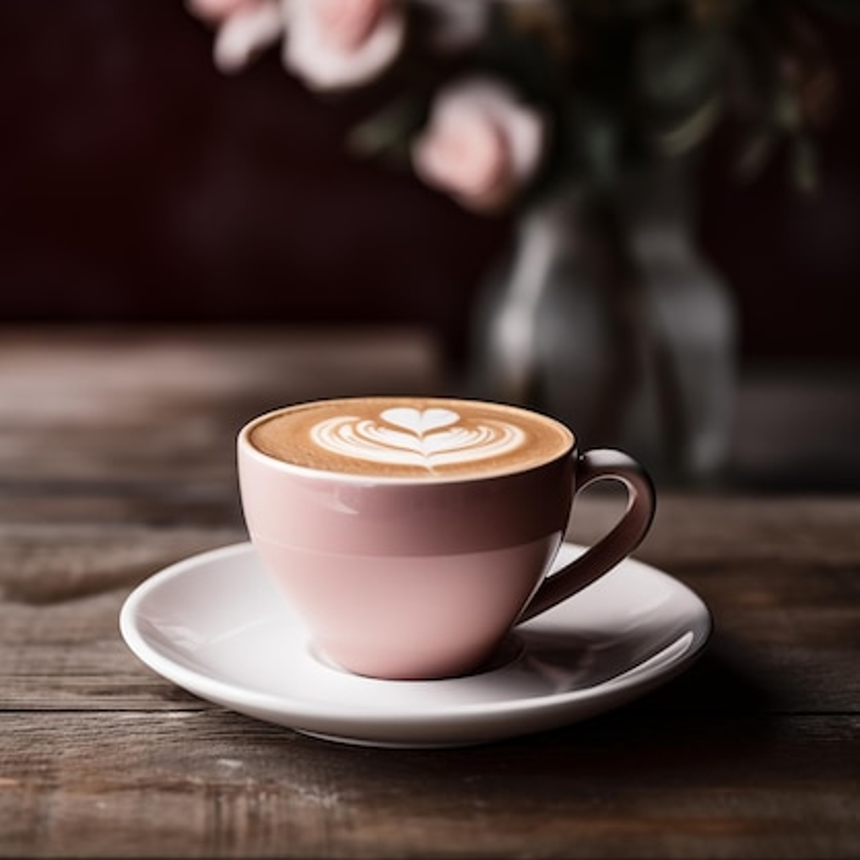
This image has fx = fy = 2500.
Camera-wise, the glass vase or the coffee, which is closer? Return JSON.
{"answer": "coffee"}
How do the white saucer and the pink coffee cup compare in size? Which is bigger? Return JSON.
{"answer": "white saucer"}
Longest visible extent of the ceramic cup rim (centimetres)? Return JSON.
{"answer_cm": 9}
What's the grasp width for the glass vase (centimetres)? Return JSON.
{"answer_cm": 12}
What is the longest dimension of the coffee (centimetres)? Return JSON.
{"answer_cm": 9}
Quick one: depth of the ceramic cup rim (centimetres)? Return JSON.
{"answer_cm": 66}
